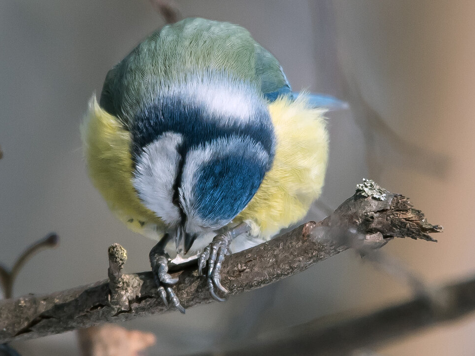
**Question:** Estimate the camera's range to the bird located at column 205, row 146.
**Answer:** approx. 15.7 cm

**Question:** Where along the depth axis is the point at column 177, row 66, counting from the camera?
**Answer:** approx. 16.8 cm

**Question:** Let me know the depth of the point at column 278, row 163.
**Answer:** approx. 16.9 cm

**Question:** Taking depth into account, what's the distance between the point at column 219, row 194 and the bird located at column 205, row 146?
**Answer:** approx. 1.2 cm

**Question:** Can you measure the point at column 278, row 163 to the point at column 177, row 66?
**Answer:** approx. 3.4 cm

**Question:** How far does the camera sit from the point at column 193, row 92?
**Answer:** approx. 16.3 cm

